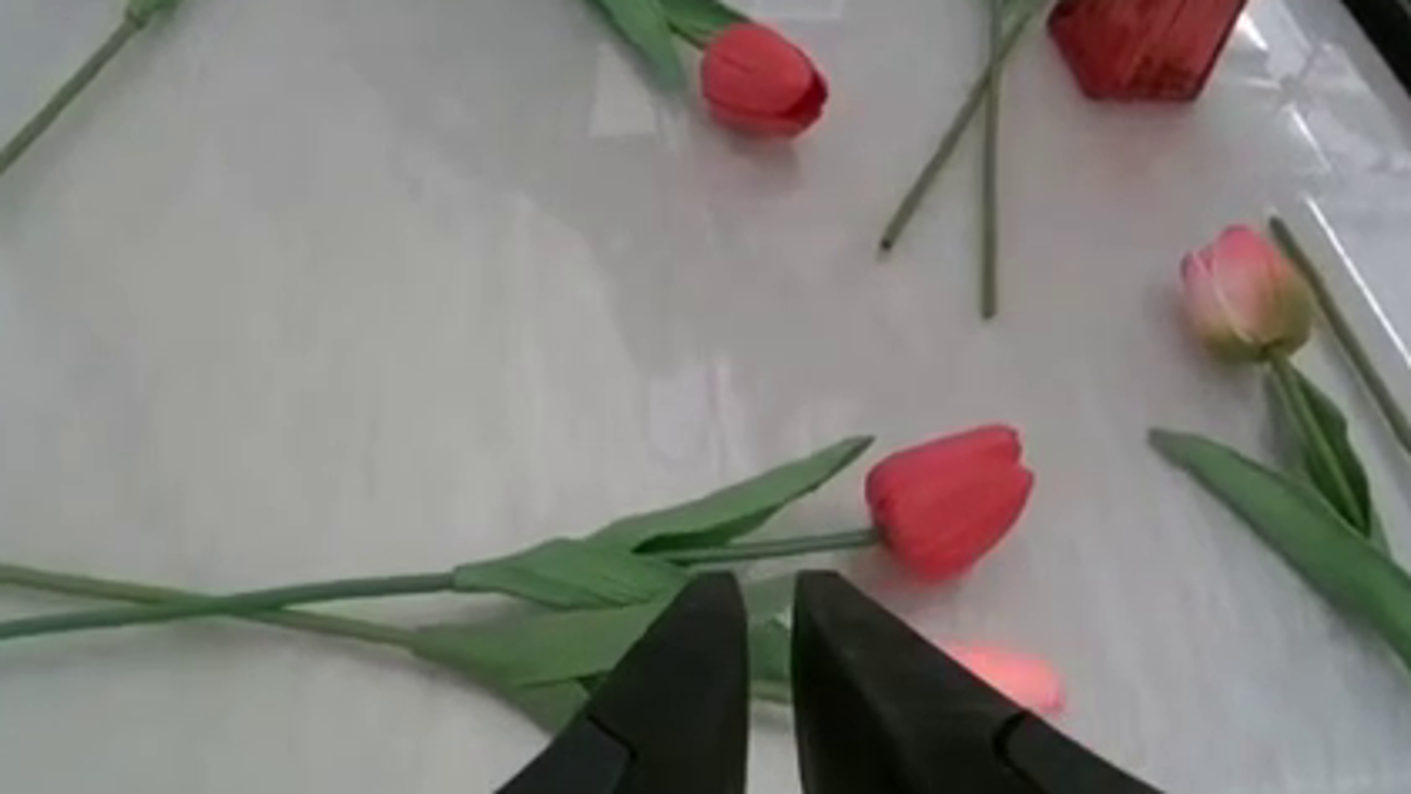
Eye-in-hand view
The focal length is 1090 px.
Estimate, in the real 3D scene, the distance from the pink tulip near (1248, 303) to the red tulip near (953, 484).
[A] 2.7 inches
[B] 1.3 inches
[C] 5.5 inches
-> [C]
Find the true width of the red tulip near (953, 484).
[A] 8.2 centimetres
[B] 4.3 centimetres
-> [B]
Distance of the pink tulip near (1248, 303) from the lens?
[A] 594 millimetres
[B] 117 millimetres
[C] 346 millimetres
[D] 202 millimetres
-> [C]
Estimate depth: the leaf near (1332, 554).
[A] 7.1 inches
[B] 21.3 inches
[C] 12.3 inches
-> [C]
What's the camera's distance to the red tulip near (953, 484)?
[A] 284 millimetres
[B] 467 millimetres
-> [A]
